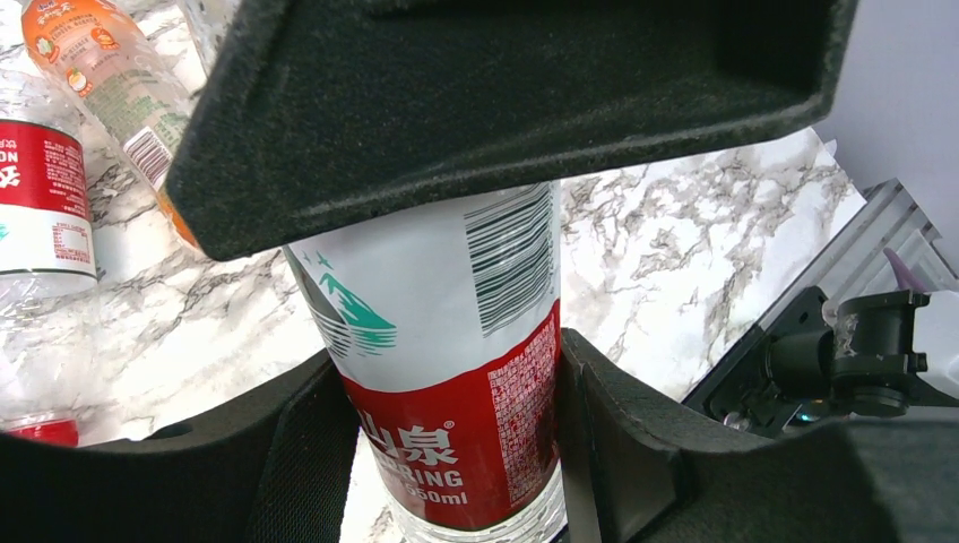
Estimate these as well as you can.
Input: The gripper must shift which way to line up with the orange-filled bottle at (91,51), left or right?
Output: Left.
Input: Robot self-check: advance 0.1m in gripper direction; still short of the orange-filled bottle? (yes/no)
Output: Yes.
